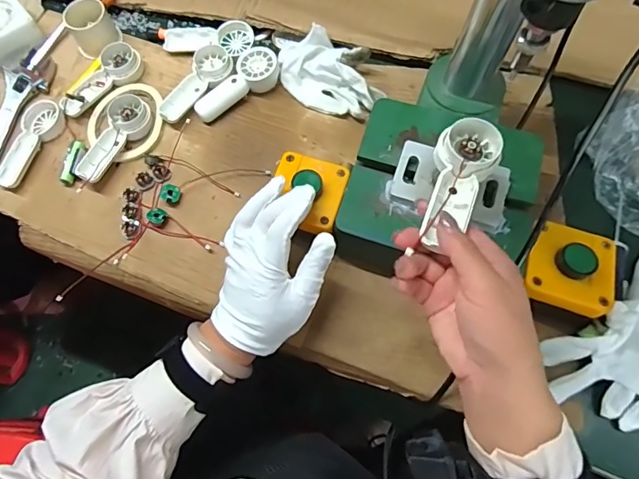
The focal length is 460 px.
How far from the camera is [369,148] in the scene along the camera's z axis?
444 mm

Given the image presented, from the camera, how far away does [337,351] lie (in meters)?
0.440

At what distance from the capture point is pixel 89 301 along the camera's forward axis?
3.552ft

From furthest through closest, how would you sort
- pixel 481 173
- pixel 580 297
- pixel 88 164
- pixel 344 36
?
pixel 344 36 → pixel 88 164 → pixel 580 297 → pixel 481 173

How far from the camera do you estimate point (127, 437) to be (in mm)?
372

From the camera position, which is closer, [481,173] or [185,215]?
[481,173]

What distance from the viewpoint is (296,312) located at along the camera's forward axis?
0.388 metres

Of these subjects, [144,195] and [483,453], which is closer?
[483,453]

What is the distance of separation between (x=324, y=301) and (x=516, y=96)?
32.8cm

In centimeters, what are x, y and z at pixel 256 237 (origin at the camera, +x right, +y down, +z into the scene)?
(-5.5, -0.3, 38.6)

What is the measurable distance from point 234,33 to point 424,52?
23.3cm

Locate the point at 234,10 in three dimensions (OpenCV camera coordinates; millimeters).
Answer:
(-110, -297, 563)

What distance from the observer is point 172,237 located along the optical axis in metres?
0.473

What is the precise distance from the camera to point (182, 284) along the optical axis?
0.457 m

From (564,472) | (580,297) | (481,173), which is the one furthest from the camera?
(580,297)

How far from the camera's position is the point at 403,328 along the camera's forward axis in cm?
45.0

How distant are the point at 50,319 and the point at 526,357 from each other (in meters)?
1.157

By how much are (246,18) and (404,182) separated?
0.307 metres

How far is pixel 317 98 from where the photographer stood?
0.523 m

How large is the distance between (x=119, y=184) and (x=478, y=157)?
368 millimetres

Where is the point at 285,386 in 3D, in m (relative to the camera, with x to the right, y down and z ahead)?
(-0.068, 0.274, 0.893)

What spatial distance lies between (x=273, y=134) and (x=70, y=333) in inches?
34.54

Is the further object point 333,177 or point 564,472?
point 333,177
